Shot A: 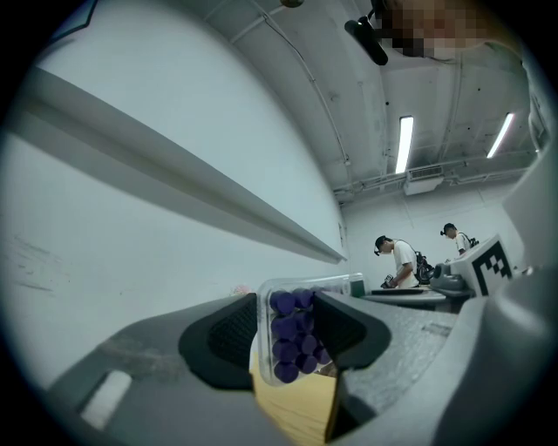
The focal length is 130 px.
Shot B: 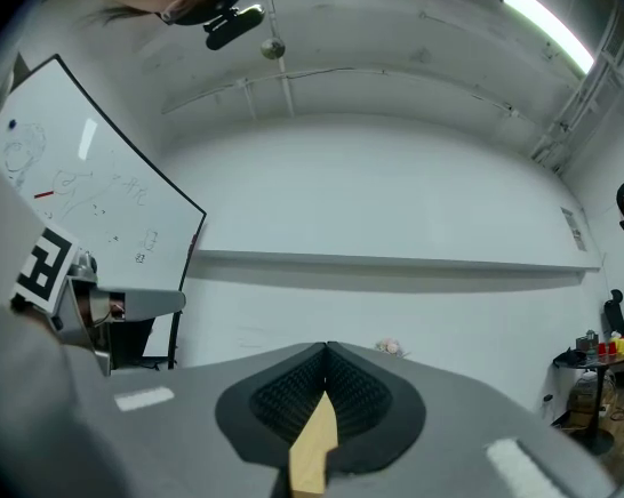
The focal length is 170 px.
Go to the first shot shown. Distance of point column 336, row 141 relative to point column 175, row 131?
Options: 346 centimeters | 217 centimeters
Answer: 217 centimeters
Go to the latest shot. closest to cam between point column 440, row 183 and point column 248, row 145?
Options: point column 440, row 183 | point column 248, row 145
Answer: point column 440, row 183
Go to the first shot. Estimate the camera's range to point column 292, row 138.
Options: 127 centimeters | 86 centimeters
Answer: 127 centimeters
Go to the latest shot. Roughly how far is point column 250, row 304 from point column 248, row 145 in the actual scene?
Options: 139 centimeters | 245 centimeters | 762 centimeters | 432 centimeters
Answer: 139 centimeters
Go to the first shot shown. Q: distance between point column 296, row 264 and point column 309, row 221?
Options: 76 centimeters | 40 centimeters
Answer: 40 centimeters
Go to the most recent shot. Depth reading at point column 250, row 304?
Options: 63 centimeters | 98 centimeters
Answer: 98 centimeters
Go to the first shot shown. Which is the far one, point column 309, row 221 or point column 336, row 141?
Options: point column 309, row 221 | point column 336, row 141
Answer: point column 336, row 141
